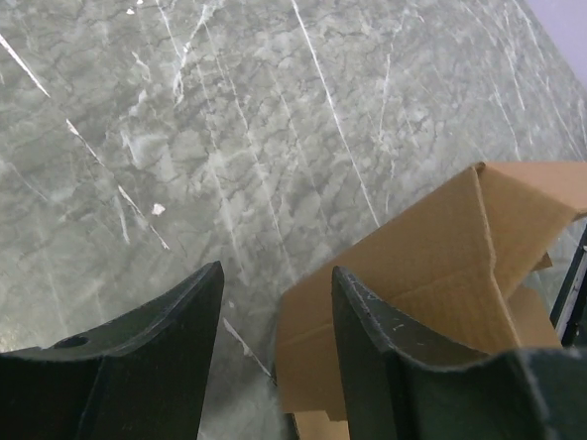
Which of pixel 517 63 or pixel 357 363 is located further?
pixel 517 63

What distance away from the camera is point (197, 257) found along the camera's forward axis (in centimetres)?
19.9

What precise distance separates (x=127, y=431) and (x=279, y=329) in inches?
5.49

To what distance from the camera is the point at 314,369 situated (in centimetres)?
17.0

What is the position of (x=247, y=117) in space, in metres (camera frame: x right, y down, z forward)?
(-0.029, -0.063, 0.241)

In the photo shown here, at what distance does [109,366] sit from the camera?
0.197ft

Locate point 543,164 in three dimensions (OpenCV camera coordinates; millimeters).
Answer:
(83, -19, 129)

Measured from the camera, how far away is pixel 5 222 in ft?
0.534

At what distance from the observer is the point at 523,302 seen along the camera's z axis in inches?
11.94

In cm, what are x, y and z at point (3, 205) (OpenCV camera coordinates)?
(-12.4, -0.6, 16.4)

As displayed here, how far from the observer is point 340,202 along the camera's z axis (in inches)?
10.10

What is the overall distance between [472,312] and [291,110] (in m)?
0.191

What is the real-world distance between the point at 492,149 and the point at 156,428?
1.248ft

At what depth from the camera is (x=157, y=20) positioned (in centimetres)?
23.2

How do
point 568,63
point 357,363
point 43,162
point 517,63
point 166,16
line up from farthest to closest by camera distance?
point 568,63 → point 517,63 → point 166,16 → point 43,162 → point 357,363

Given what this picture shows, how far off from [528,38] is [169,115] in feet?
1.635

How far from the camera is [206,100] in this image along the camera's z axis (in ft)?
0.758

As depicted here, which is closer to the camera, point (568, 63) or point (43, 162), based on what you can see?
point (43, 162)

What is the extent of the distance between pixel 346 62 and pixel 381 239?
0.206 m

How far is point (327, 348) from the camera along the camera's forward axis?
16.2 cm

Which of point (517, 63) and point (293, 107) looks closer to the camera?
point (293, 107)

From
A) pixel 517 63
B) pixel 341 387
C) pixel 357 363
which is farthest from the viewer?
pixel 517 63

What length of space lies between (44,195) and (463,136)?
0.328 m
